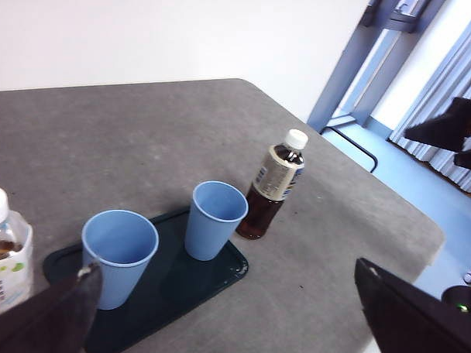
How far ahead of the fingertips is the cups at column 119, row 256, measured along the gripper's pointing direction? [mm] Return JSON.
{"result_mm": 292}
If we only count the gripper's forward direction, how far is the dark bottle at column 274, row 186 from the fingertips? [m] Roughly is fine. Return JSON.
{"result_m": 0.41}
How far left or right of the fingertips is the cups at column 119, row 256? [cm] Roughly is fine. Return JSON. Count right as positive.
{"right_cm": -14}
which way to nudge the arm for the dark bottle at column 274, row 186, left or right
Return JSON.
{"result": "right"}
